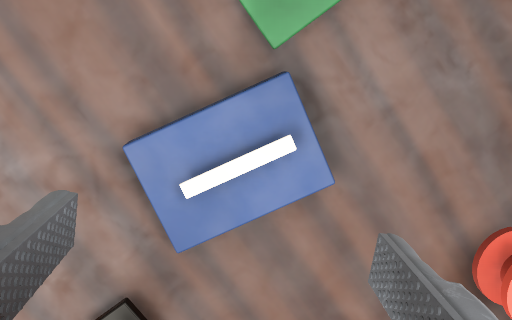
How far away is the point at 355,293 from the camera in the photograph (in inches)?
15.50

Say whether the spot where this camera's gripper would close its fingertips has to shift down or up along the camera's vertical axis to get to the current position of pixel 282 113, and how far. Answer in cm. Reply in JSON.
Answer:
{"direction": "up", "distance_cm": 6.7}

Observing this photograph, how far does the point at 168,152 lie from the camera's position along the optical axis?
0.337 meters

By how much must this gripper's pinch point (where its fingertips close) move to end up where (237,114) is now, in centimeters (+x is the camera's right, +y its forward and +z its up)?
(-0.1, 13.0, 6.6)

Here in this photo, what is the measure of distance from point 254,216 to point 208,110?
0.085 m

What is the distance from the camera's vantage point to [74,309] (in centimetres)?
38.0

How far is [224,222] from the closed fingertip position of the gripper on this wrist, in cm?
14.7

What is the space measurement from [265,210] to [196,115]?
0.282 ft

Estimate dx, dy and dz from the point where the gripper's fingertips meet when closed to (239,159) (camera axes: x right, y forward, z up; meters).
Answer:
(0.000, 0.122, 0.034)

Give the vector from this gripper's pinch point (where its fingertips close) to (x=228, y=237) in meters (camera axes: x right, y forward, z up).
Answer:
(-0.010, 0.171, -0.027)

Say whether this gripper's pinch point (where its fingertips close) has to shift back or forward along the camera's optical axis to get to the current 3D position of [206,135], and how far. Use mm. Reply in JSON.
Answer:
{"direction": "forward", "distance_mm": 132}

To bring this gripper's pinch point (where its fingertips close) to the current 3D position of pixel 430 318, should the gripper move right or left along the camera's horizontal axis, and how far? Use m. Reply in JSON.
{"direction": "right", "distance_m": 0.068}

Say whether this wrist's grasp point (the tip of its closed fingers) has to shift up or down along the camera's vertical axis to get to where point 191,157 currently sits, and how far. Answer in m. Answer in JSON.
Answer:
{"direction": "up", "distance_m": 0.036}

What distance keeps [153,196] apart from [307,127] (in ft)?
0.400

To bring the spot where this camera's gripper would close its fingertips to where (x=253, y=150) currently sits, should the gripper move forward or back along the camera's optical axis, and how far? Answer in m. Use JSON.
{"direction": "forward", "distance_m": 0.136}

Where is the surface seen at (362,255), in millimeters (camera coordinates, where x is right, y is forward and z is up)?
(87, 387, -78)

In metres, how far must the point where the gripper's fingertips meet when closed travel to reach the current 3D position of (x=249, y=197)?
0.143

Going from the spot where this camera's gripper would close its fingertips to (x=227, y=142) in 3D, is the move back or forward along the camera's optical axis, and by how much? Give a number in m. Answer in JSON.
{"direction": "forward", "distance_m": 0.134}

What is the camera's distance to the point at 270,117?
337 millimetres

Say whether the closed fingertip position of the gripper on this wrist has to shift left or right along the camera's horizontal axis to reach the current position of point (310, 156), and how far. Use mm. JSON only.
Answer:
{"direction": "right", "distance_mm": 51}
